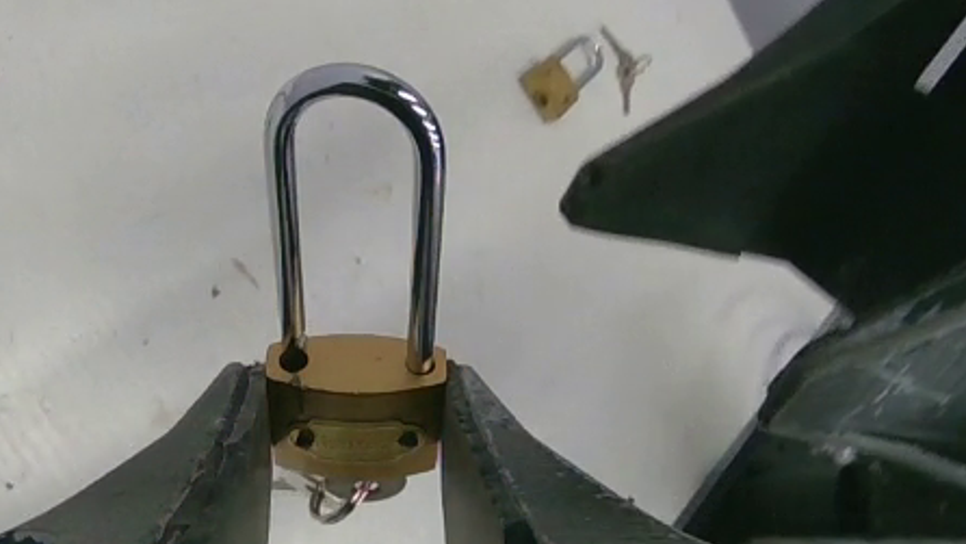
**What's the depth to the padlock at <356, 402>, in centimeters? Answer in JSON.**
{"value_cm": 13.6}

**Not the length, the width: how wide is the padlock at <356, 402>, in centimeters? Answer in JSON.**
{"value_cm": 2.5}

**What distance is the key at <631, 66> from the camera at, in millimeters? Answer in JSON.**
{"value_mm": 539}

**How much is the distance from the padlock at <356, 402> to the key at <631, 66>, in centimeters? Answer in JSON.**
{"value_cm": 46.5}

